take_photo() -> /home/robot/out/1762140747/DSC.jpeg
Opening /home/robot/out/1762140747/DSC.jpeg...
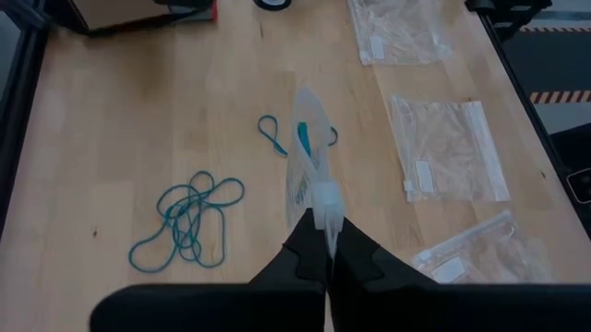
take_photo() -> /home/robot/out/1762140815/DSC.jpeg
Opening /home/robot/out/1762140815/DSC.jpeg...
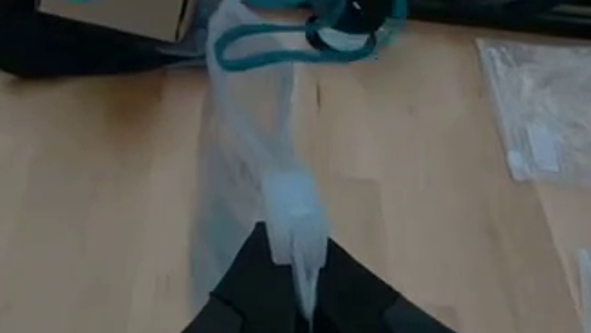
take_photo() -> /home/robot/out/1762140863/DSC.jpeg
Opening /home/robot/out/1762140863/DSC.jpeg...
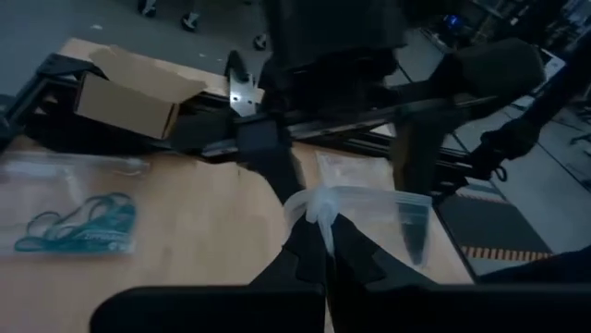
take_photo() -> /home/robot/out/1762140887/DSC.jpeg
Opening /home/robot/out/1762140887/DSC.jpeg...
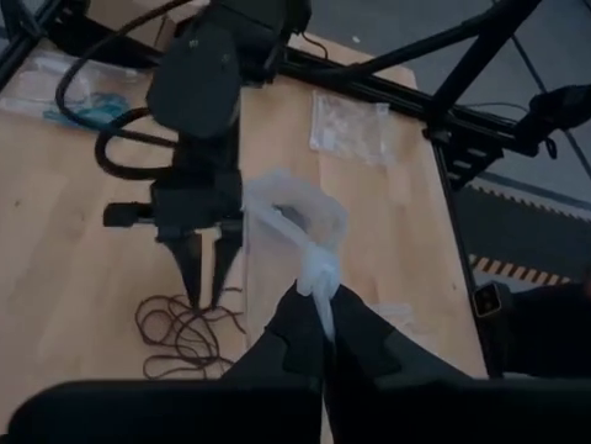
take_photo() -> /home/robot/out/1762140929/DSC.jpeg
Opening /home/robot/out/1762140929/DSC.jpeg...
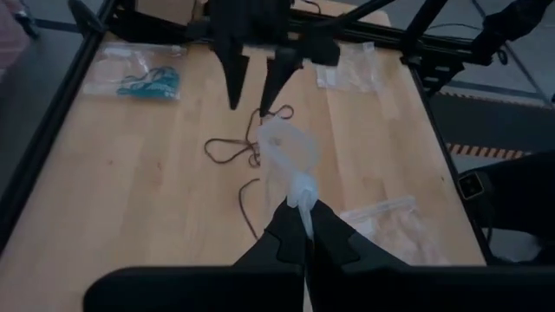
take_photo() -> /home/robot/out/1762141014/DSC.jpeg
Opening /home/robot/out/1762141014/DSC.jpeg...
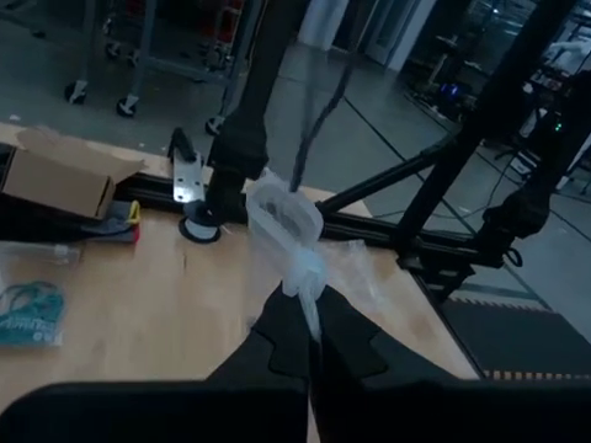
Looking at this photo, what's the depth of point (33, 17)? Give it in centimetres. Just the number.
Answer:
254.6
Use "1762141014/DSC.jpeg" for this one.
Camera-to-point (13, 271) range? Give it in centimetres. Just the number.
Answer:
42.5
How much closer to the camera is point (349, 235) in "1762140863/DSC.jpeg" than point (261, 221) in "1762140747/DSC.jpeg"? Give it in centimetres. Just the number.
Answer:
27.3
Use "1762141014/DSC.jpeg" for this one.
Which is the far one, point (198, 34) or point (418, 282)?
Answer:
point (198, 34)
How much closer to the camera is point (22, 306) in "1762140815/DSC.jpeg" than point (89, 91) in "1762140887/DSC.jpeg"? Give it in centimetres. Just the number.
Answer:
23.2
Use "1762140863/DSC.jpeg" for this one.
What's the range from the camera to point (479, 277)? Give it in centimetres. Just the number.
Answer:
54.0
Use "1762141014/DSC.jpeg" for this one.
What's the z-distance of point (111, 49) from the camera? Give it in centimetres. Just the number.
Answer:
316.3
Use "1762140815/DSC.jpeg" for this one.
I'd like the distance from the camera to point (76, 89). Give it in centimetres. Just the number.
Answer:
45.6
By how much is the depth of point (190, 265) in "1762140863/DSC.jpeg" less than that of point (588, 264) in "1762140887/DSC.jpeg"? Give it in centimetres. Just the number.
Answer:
161.4
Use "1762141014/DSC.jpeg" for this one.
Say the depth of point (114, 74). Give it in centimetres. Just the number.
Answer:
293.8
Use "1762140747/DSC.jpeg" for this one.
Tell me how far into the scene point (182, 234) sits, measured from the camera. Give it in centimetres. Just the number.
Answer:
33.8
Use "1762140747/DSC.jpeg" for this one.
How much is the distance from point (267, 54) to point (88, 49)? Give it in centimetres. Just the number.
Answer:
25.1
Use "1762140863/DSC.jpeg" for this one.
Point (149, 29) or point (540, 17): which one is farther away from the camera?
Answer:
point (149, 29)
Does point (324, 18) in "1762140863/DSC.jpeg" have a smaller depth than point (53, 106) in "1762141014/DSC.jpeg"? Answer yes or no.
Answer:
Yes.
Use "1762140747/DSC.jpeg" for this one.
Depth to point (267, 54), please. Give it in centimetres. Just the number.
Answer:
45.6
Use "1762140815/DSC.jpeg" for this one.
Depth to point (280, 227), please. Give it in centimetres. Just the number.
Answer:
9.7
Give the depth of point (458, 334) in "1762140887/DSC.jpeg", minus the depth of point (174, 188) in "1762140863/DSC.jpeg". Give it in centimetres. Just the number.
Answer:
13.9
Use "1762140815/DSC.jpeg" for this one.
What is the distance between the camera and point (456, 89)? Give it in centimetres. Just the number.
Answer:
53.6
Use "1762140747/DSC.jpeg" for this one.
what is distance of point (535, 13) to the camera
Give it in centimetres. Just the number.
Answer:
65.3
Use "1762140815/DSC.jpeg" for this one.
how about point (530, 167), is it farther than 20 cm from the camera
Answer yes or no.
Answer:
Yes.
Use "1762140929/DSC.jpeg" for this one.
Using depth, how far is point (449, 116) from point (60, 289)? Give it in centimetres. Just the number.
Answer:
200.9
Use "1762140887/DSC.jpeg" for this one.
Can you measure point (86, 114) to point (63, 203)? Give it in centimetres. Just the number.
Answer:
14.8
